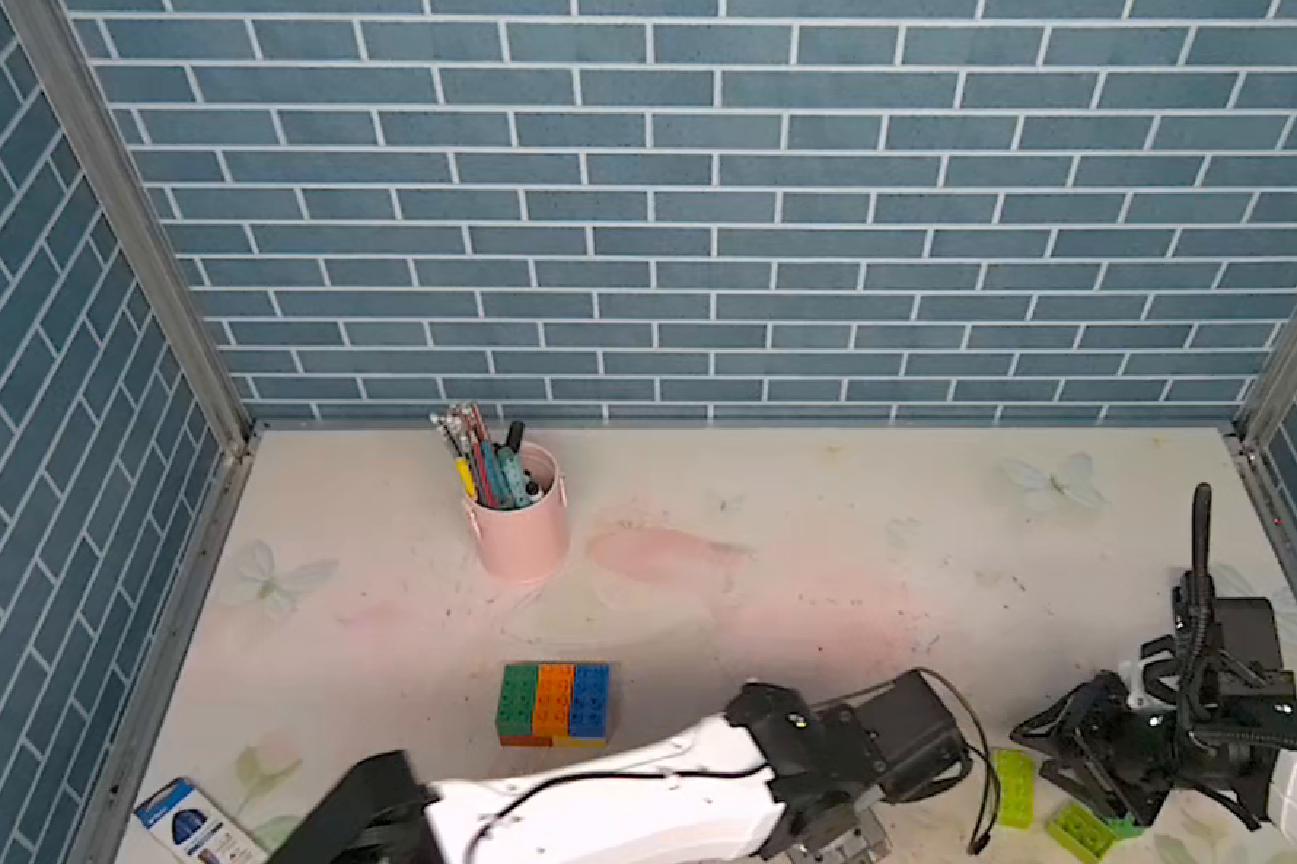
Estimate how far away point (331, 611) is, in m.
1.07
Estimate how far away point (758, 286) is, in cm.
112.5
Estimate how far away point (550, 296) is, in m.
1.13
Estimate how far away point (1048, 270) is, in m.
1.11
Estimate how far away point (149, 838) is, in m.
0.91
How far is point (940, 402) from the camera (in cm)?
126.0
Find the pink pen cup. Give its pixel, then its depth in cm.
(516, 501), 104.1 cm
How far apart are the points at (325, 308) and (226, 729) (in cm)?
44.8
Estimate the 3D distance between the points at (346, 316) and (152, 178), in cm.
22.1
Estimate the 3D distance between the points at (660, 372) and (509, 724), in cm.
45.3
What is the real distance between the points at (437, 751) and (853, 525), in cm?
48.4
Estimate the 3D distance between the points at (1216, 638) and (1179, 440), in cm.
60.2
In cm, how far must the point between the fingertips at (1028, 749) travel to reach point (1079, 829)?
9.7
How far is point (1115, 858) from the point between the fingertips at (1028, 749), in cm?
13.4
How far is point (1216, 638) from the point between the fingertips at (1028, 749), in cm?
21.6
